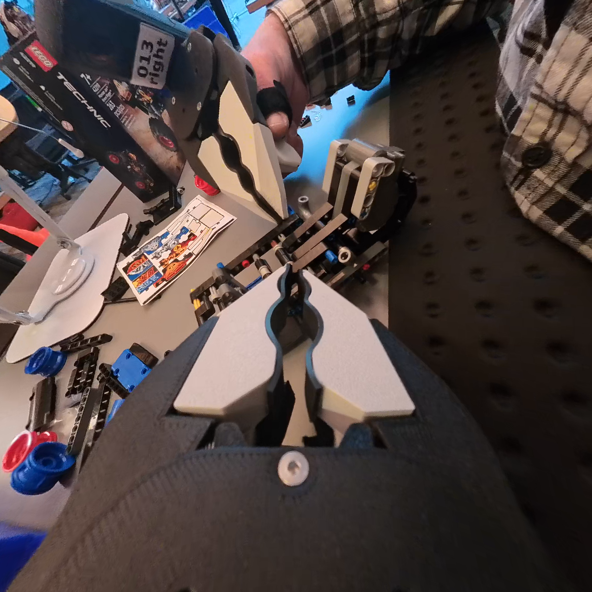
1. Who is nearer to the camera, the sticker sheet at (172, 249) or the grey table at (153, 319)?
the grey table
2. Guess how far the surface at (167, 47) is from the lens.
18.7 cm
3. Looking at this photo, what's the depth of the half-built chassis at (323, 236)?
15.2 cm
4. How far off is the surface at (106, 410) from whoever took this picture?
22.2 cm
5. Let me know the depth of the surface at (548, 110).
11.6 cm
6. Give the depth of the surface at (280, 149) relative to the camera.
19.6 cm
